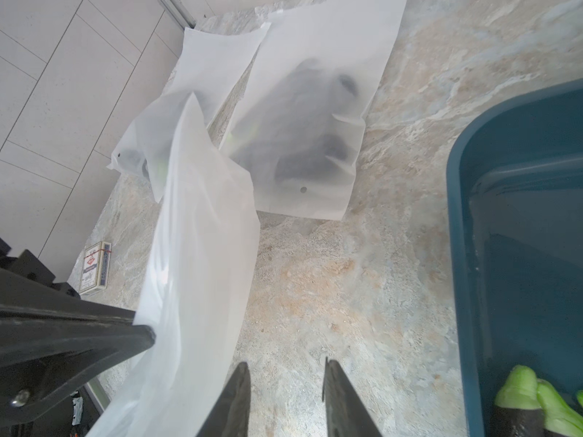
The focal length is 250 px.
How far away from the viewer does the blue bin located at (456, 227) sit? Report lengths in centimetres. ~17.1 centimetres
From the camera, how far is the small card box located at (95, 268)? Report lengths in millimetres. ~465 millimetres
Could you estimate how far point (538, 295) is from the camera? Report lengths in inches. ~7.6 inches
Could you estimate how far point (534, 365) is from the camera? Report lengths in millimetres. ~182 millimetres
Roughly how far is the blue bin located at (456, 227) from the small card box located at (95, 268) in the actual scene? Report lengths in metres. ~0.582 metres
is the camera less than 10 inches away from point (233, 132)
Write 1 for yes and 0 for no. 0
